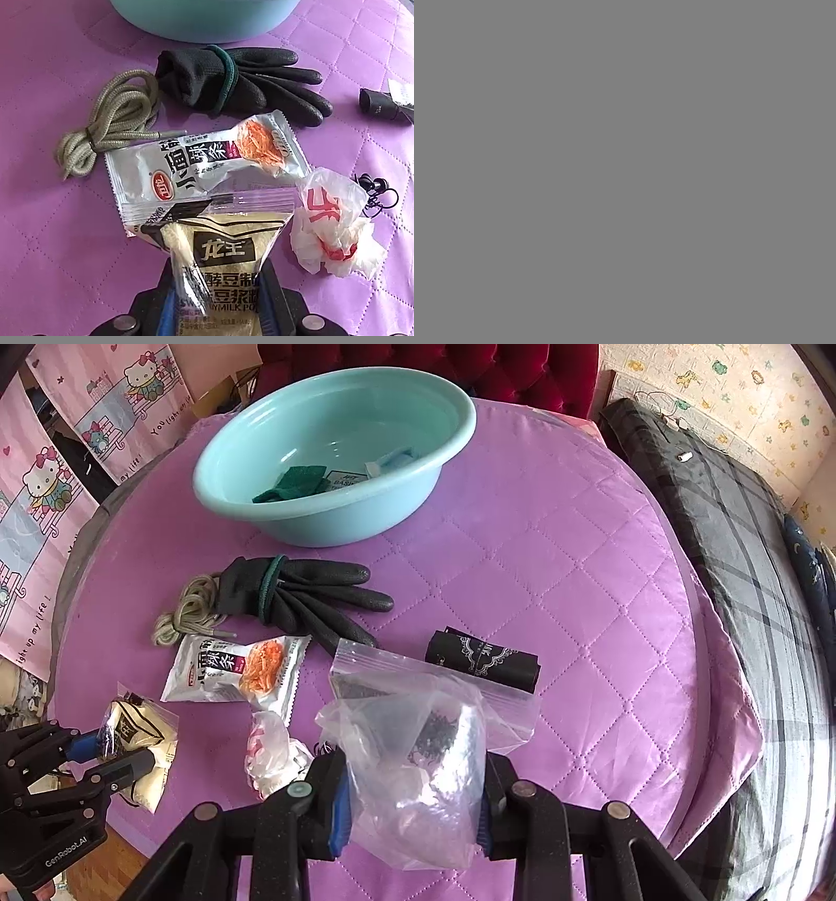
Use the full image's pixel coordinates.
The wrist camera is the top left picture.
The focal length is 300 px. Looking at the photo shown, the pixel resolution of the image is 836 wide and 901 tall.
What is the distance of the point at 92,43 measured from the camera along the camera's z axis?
0.878 ft

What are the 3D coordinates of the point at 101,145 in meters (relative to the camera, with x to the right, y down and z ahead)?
(-0.076, -0.017, 0.203)

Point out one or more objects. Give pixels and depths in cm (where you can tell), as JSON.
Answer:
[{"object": "small black hair tie", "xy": [377, 190]}, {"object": "soy milk powder packet", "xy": [219, 277], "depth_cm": 10.4}, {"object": "crumpled white plastic bag", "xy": [332, 229], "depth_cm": 16.9}, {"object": "coiled grey cord", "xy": [111, 122]}, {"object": "silver snack packet", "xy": [207, 162], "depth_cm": 19.8}]

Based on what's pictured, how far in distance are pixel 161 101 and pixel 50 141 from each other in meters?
0.100

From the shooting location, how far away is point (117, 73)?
0.254m

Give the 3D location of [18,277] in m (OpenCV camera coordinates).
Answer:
(-0.139, 0.076, 0.173)

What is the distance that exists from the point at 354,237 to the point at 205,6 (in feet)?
0.660

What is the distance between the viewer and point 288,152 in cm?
21.1

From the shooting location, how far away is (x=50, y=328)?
0.532 feet

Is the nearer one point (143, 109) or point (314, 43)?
point (143, 109)

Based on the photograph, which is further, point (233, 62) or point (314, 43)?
point (314, 43)

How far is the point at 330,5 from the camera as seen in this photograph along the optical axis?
33.9 centimetres

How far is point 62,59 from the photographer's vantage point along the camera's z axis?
255 mm

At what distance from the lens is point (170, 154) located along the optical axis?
0.198 metres

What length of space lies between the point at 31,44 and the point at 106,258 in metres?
0.243

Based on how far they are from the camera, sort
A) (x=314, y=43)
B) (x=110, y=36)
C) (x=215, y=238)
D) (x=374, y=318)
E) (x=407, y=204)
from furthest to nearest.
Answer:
(x=314, y=43) → (x=110, y=36) → (x=407, y=204) → (x=374, y=318) → (x=215, y=238)

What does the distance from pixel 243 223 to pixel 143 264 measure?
10.2 centimetres

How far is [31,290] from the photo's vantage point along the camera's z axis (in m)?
0.171
